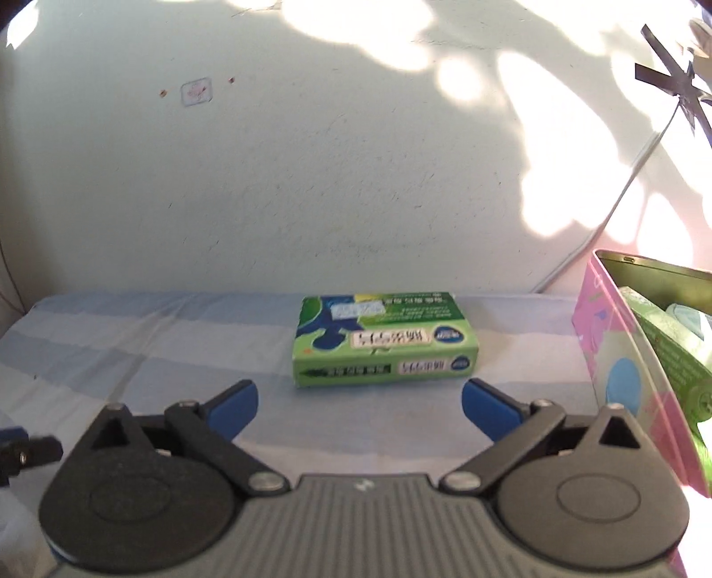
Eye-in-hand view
camera to the striped sheet near [82, 352] distance pls
(in meters) Number only.
Answer: 0.286
So how long's the green box near [394, 336]? (in meters) Number only.
Answer: 0.139
depth from camera for the green box near [394, 336]
(in meters) Number only.
Answer: 0.251
